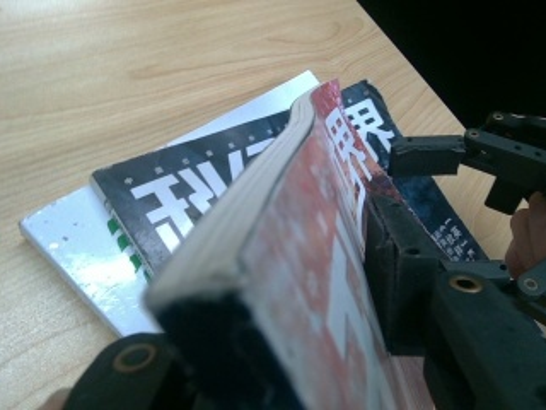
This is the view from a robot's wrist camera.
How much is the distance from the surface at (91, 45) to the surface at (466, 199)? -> 11.7 in
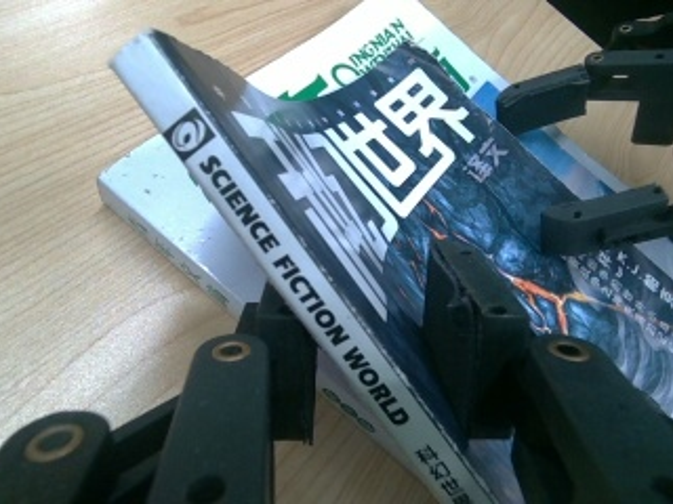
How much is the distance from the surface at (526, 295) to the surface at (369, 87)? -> 4.1 in
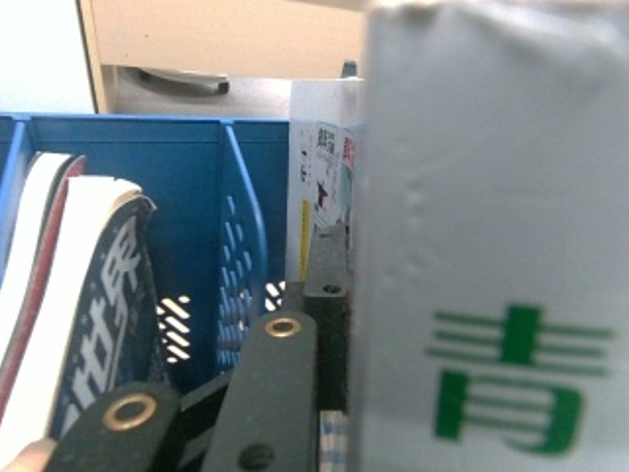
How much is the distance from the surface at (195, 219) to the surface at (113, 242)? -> 3.0 in
